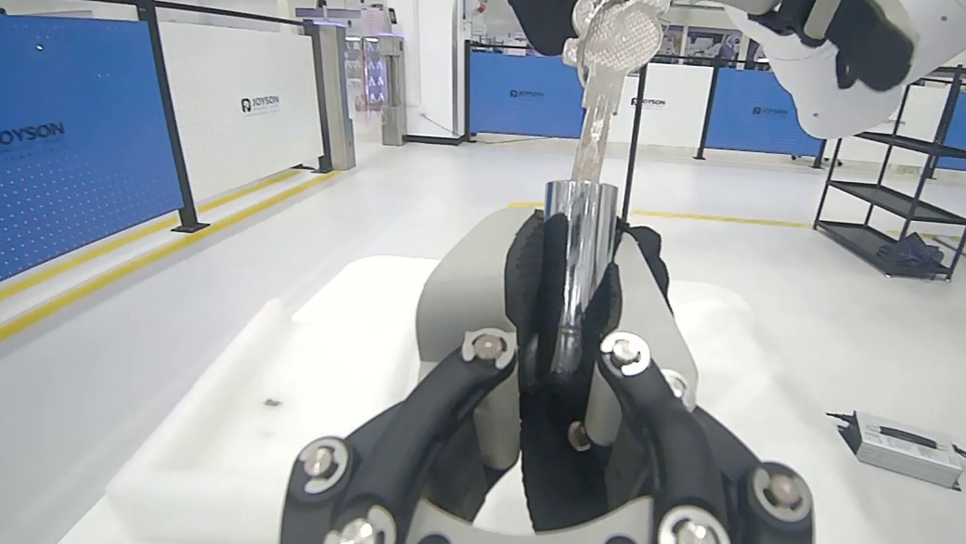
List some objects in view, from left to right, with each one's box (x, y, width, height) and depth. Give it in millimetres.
1. white barrier panel: [160, 22, 163, 179], 2778 mm
2. blue barrier panel: [470, 51, 113, 87], 5227 mm
3. white barrier panel: [609, 63, 104, 86], 4986 mm
4. blue barrier panel: [704, 67, 117, 89], 4863 mm
5. silver power adapter: [841, 411, 122, 78], 1145 mm

